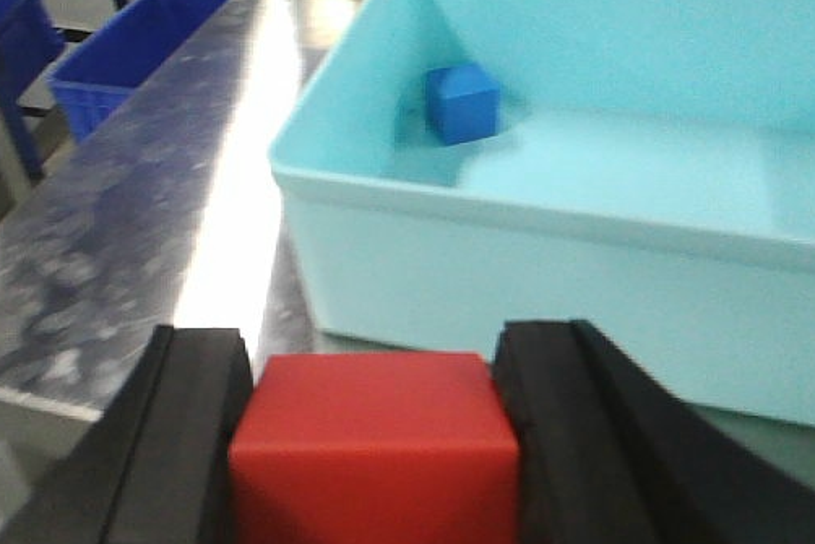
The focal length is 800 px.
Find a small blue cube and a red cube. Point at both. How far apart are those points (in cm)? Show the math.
Small blue cube: at (460, 91), depth ≈ 47.1 cm
Red cube: at (370, 457), depth ≈ 9.2 cm
Offset in the image plane ≈ 9.1 cm
Depth offset = 47.1 - 9.2 = 37.9 cm
Total distance = √(offset in the image plane² + depth offset²) = √(9.1² + 37.9²) = 39.0 cm
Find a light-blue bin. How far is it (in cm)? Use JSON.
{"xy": [677, 189], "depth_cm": 44.0}
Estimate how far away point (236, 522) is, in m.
0.092
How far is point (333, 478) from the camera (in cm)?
9.3
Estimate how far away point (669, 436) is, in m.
0.082
